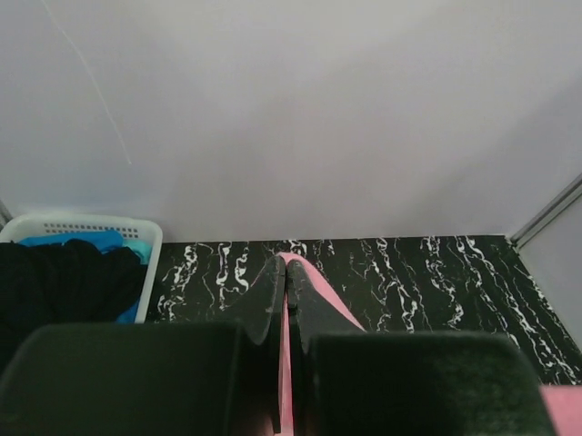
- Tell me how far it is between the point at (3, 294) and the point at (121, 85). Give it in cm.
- approx. 32.2 centimetres
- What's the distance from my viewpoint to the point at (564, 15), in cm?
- approx. 49.5 centimetres
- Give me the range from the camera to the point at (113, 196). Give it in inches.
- approx. 24.9 inches
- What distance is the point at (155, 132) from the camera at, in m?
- approx. 0.539 metres
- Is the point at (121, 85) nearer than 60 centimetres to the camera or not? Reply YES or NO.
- YES
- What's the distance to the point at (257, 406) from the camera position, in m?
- approx. 0.060 metres
